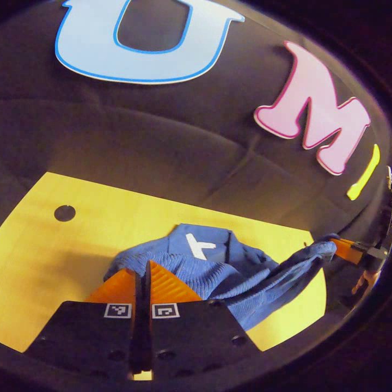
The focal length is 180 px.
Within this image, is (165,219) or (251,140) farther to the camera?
(165,219)

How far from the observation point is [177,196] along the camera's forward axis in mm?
510

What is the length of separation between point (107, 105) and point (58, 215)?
12.82 inches

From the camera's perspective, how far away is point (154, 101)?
275 millimetres

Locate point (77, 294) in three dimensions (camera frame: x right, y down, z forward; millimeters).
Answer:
(-209, 221, 226)

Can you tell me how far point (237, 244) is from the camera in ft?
1.60

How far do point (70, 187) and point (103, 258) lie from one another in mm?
270

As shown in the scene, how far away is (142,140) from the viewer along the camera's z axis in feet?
1.12

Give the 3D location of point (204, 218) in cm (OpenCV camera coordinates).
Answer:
(3.0, 7.8, 53.7)

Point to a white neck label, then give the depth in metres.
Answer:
(199,245), 0.447 metres

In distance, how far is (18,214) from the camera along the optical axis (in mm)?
270

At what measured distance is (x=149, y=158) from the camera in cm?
38.4

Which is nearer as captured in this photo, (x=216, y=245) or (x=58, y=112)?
(x=58, y=112)

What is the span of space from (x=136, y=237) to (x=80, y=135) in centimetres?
30.8

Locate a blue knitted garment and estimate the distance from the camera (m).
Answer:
(229,272), 0.259 m

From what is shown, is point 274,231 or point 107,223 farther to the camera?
point 274,231

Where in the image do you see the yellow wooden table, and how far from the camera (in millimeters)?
[38,261], 228 millimeters

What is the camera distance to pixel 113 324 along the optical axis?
0.05 metres

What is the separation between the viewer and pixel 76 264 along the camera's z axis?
0.28 m

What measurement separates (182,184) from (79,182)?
307mm
